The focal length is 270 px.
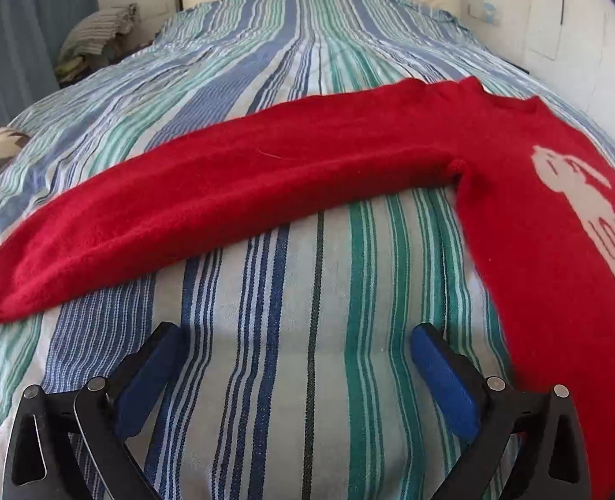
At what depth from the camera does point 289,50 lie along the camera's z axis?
397 millimetres

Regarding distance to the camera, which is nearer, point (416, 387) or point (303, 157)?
point (416, 387)

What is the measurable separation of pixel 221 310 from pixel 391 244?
2.97 inches

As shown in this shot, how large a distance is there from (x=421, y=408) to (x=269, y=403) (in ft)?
0.163

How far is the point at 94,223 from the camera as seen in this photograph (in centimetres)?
11.1

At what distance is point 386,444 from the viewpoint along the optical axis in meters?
0.066

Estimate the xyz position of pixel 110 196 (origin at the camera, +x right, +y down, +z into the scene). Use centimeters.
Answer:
(-11.0, -3.0, 12.1)

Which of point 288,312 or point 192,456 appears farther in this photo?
point 288,312

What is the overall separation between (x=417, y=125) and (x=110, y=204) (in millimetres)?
204

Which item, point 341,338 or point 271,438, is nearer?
point 271,438

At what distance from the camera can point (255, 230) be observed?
117mm

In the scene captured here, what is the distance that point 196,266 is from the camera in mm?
107

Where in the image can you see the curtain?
(4, 43)

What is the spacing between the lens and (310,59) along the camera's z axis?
0.336 m

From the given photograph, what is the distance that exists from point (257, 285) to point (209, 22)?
1.454 meters

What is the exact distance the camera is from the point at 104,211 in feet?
0.378

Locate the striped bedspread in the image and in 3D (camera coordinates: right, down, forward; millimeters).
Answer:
(299, 308), at (-3, 21, 96)

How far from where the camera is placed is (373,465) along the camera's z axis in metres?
0.062

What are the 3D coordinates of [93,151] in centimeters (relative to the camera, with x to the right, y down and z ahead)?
(-19.6, -9.2, 18.1)
